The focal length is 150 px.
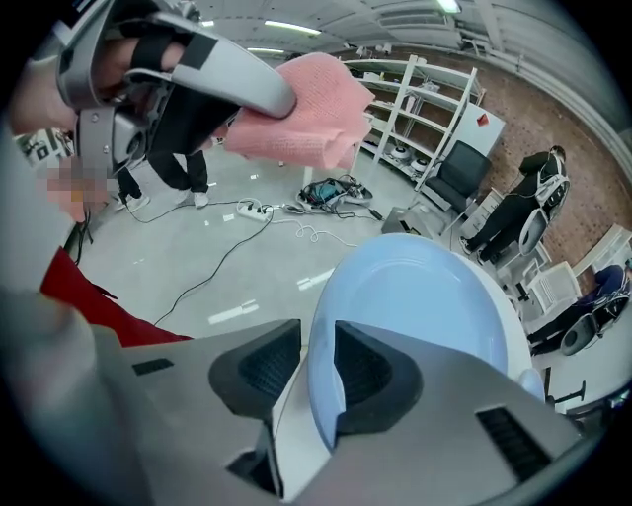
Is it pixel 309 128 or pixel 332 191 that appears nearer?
pixel 309 128

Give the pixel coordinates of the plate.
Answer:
(425, 297)

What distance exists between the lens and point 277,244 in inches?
39.42

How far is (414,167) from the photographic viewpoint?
1.883 m

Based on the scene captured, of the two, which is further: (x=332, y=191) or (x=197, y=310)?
(x=332, y=191)

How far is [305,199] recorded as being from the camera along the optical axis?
1218 mm

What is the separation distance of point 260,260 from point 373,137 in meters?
3.332

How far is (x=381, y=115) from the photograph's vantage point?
87.48 inches

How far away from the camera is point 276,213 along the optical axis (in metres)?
1.175

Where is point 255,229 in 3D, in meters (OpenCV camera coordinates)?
(-0.462, -0.119, 1.047)

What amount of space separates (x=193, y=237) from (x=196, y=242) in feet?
0.210

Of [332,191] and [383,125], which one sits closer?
[332,191]

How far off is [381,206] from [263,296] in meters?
1.405

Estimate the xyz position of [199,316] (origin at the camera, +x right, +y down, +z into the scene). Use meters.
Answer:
(-0.650, 0.390, 0.651)

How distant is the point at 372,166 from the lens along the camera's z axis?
2.130m

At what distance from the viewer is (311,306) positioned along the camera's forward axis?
2.611ft

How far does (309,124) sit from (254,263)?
0.917 m

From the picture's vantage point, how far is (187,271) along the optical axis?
2.544 feet

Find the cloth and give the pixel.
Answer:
(301, 101)
